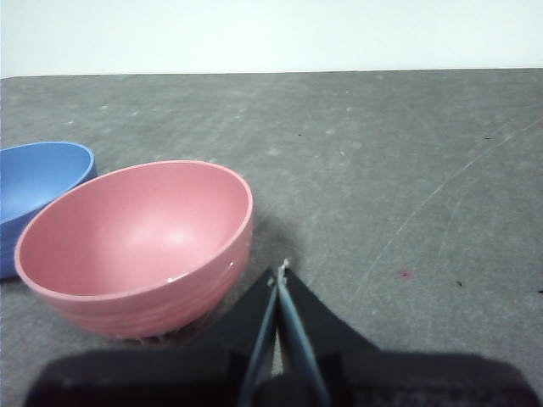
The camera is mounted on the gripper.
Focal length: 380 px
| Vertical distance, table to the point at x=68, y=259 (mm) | 45 |
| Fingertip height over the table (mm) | 118 |
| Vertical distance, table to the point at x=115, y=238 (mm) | 35 |
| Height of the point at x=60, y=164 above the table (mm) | 53 |
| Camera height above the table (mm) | 215 |
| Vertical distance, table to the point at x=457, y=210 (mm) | 0 |
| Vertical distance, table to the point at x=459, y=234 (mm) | 0 |
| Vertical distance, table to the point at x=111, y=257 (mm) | 28 |
